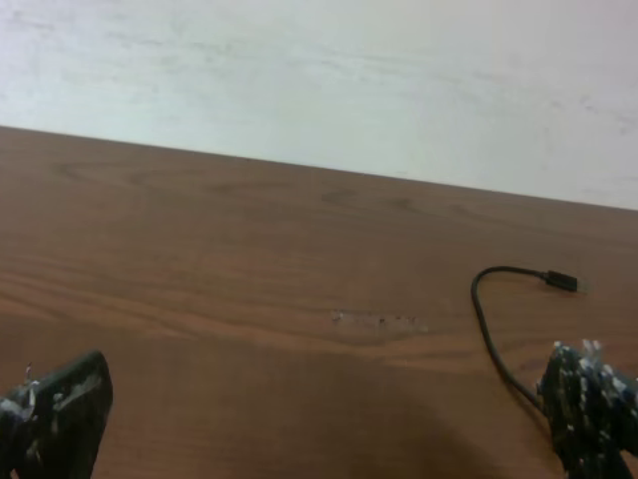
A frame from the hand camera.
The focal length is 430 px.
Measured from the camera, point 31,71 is 56 centimeters away.
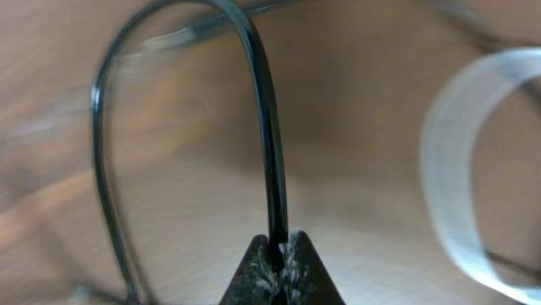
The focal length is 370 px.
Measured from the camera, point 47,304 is 18 centimeters away.
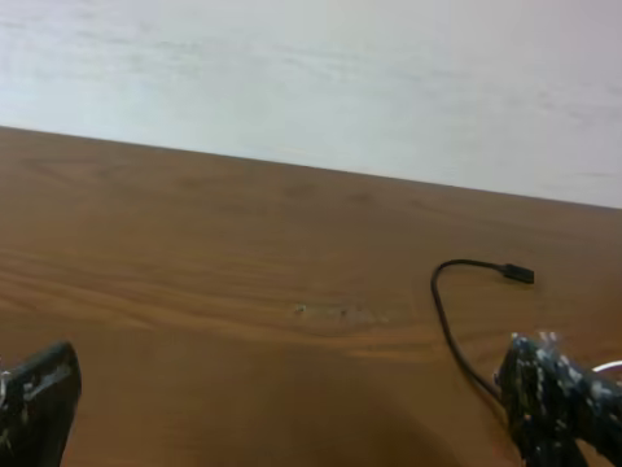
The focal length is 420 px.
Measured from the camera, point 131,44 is 53 centimeters away.
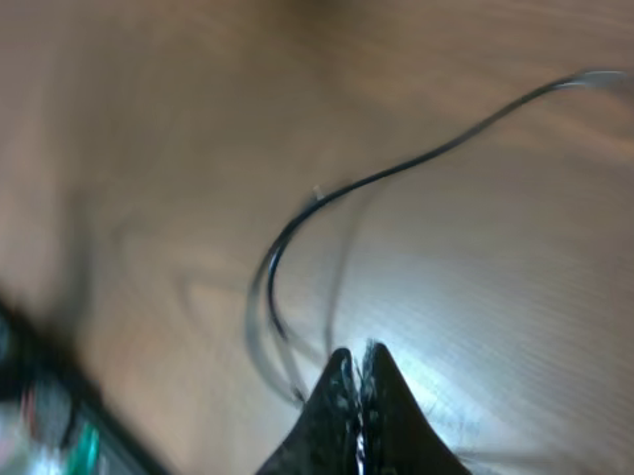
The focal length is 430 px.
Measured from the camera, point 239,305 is 38 centimeters away.
